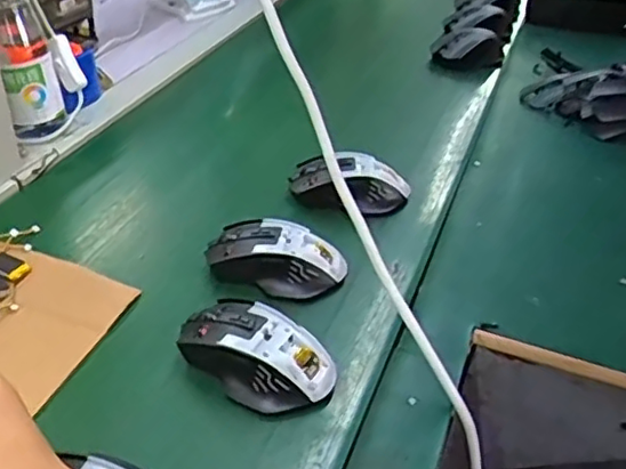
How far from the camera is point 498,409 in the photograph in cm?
58.3

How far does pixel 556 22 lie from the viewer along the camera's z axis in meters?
1.139

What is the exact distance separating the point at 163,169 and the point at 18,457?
2.264 feet

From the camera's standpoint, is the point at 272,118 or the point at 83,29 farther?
the point at 83,29

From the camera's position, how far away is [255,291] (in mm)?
575

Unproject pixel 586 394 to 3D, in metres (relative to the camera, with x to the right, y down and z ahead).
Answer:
(0.212, 0.124, 0.538)

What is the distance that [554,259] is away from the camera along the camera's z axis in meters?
0.630

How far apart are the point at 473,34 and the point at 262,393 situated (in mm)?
729

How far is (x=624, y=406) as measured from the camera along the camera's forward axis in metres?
0.531

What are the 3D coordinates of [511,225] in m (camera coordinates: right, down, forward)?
(0.190, -0.009, 0.663)

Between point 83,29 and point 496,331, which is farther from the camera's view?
point 83,29

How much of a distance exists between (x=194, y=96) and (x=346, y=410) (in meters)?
0.546

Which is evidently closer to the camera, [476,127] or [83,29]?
[476,127]

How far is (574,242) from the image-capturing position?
65.1cm

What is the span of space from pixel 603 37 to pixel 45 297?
0.894 meters

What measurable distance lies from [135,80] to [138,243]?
1.108 feet

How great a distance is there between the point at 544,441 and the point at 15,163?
571 mm

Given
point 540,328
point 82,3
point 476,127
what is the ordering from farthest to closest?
point 82,3
point 476,127
point 540,328

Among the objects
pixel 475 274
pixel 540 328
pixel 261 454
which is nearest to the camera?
pixel 261 454

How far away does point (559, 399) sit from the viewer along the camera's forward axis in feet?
1.815

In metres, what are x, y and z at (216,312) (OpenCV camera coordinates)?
(-0.072, 0.058, 0.511)

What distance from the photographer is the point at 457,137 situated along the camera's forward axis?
823mm

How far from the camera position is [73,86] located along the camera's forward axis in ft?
2.529
